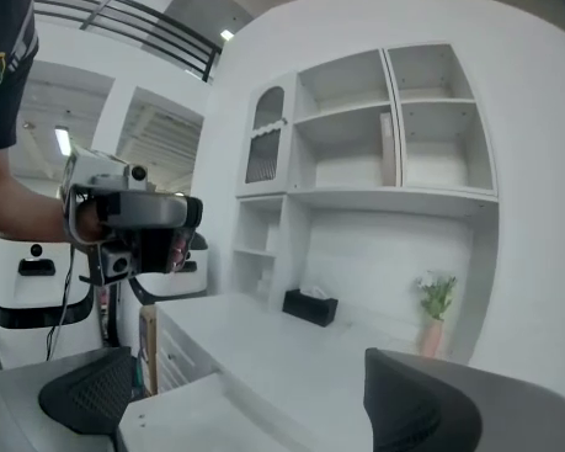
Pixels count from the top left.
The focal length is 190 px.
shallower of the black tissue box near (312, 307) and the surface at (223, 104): The black tissue box near (312, 307)
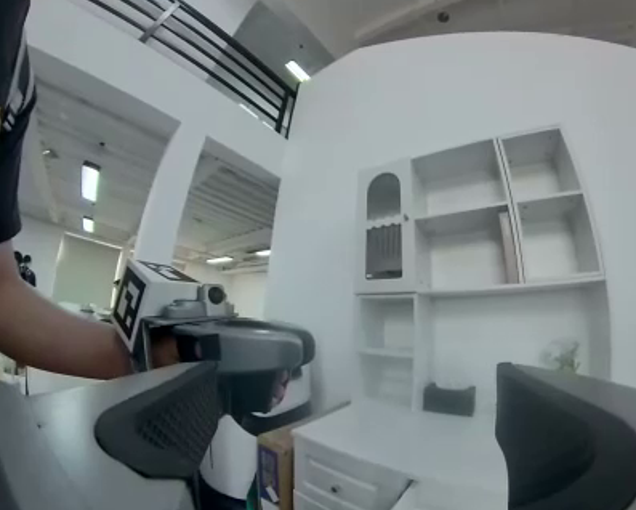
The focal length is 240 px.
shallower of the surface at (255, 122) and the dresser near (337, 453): The dresser near (337, 453)
